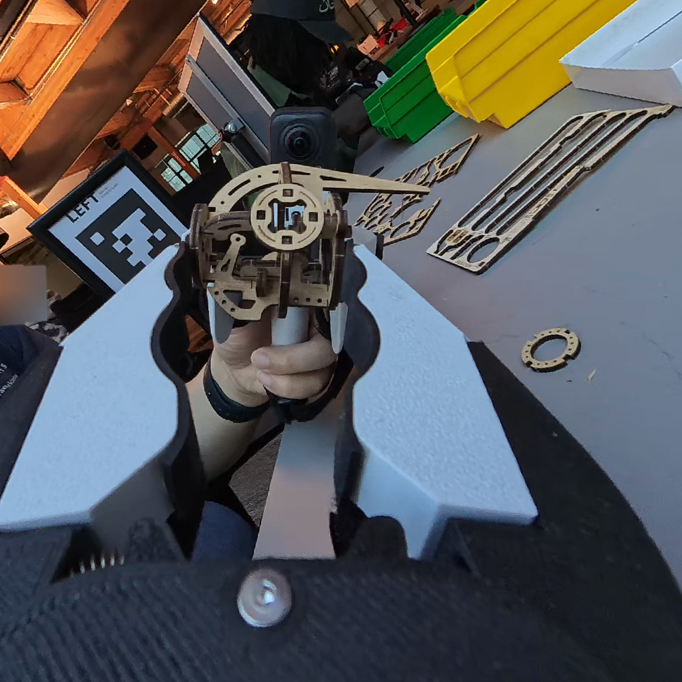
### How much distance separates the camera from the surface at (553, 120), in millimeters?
about 433 mm

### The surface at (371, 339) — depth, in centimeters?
about 9.7 cm

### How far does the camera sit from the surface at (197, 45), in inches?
about 27.5 in

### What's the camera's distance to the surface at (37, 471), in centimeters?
about 6.5 cm

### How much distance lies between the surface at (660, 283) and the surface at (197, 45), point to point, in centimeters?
about 78.3 cm

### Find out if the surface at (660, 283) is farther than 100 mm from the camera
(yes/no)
yes

